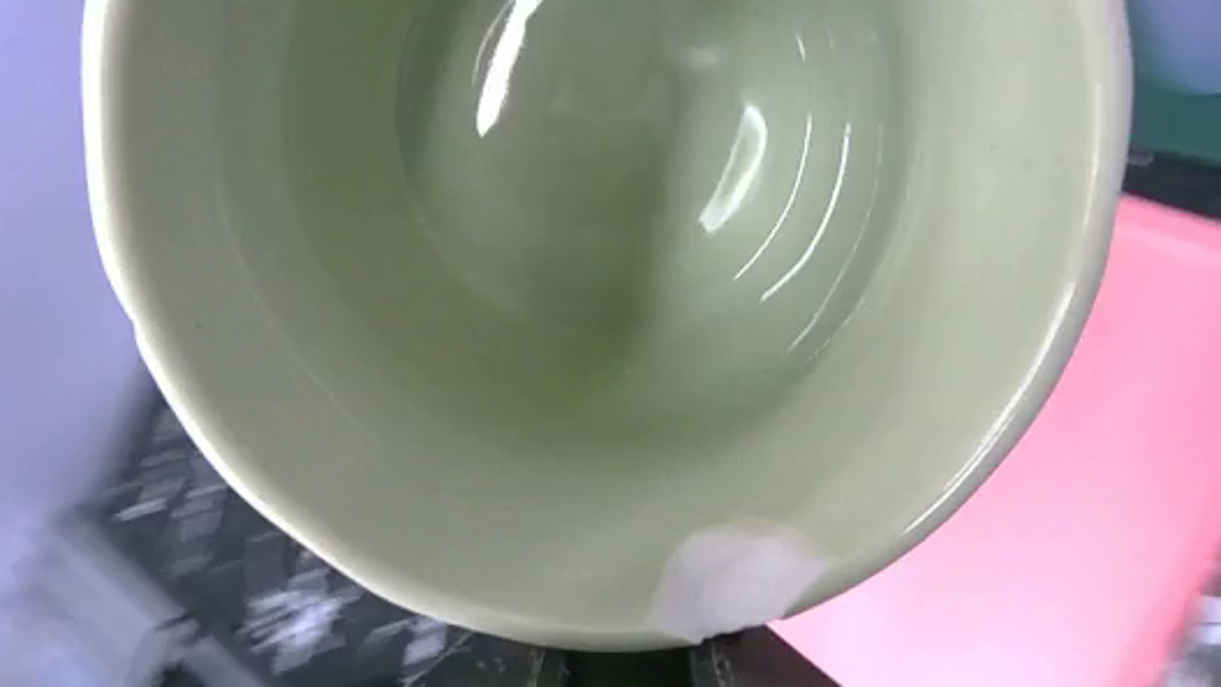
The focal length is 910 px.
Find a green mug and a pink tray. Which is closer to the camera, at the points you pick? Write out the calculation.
Green mug: at (607, 250), depth ≈ 14.9 cm
Pink tray: at (1048, 602), depth ≈ 35.5 cm
Comparison: 14.9 < 35.5
Answer: green mug
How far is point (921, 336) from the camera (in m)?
0.101
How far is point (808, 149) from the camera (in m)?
0.131
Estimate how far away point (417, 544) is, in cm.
9.5
